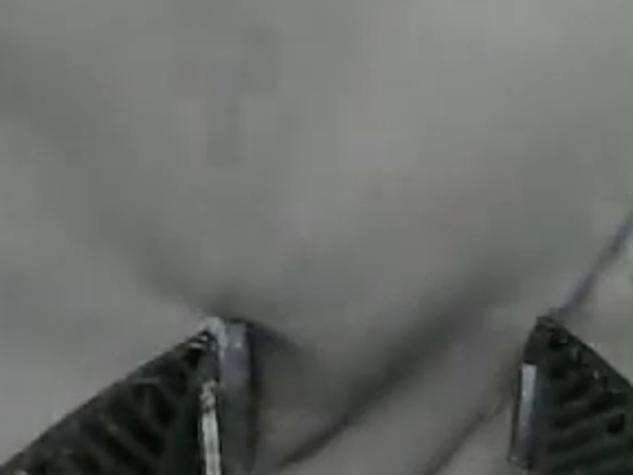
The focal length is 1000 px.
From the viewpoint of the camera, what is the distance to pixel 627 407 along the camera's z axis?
0.116 m

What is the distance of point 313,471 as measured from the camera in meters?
0.151

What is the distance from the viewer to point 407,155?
0.136 m

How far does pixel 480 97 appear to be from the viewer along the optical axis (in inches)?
5.32

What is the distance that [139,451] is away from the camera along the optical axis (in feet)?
0.350

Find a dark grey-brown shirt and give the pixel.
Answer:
[267,7]
